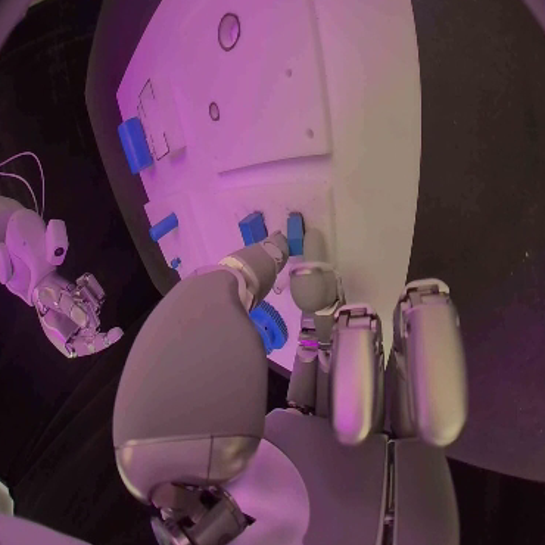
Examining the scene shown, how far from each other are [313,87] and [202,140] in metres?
0.115

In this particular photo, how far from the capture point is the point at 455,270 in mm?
97

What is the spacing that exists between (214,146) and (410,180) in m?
0.148

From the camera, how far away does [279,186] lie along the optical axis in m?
0.143

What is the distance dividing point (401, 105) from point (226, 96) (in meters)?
0.117

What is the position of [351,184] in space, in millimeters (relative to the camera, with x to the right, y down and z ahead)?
(48, -44, 116)

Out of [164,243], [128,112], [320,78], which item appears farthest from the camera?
[164,243]

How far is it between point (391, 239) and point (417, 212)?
23mm

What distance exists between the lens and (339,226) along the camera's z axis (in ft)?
0.442

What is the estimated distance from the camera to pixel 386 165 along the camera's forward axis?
98 mm

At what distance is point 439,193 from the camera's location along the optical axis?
0.087 metres

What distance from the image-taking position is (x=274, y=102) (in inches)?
4.41

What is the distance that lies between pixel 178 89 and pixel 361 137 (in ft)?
0.559

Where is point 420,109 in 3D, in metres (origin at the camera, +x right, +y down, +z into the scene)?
(0.073, -0.068, 0.074)

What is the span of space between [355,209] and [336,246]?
2.9 centimetres

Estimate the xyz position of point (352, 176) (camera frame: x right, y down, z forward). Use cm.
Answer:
(4.8, -4.8, 11.3)

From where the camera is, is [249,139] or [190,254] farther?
[190,254]

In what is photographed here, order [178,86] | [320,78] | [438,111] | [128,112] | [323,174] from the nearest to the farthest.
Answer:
[438,111], [320,78], [323,174], [178,86], [128,112]

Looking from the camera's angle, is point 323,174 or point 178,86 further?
point 178,86

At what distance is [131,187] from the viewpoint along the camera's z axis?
34.6 cm

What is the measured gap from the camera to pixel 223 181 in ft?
0.590

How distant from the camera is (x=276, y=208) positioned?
0.152 metres
